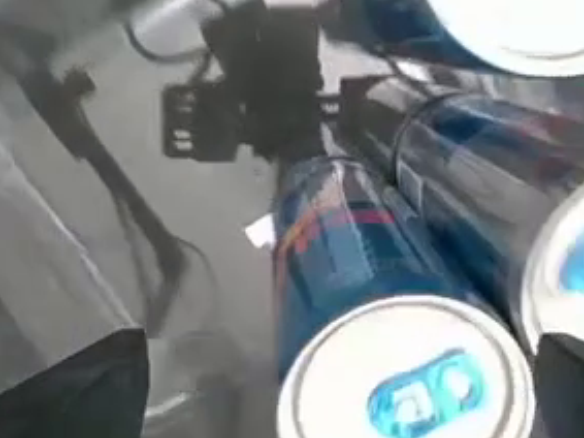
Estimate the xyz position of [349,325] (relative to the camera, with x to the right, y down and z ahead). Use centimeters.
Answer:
(1.0, 1.9, 12.1)

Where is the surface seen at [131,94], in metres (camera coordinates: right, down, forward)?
(-0.060, -0.047, 0.251)

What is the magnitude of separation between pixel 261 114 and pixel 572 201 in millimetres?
149

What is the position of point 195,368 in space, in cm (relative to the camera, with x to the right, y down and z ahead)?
(-4.1, 6.3, 28.1)

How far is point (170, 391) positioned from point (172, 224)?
7.4 centimetres

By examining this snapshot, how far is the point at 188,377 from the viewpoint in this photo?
28.3 cm

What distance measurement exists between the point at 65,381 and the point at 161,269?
0.189 meters

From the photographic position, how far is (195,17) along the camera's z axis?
245mm

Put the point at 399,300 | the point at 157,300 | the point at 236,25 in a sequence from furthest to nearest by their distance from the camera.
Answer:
the point at 157,300, the point at 236,25, the point at 399,300

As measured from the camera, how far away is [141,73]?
0.818 feet

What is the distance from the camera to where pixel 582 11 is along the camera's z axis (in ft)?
0.385

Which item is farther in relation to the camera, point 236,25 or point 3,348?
point 3,348

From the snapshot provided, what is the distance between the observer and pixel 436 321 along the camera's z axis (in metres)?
0.123

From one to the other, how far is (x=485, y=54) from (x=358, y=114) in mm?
137

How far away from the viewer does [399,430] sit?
5.00 inches

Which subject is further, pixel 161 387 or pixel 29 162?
pixel 161 387

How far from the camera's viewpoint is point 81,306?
273mm

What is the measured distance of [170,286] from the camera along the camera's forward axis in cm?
27.1

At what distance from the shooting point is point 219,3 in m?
0.244

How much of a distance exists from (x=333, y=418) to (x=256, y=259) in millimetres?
147

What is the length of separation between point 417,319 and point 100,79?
0.174 m

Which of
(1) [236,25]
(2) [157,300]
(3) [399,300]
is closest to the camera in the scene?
(3) [399,300]

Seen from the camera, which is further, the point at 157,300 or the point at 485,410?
the point at 157,300
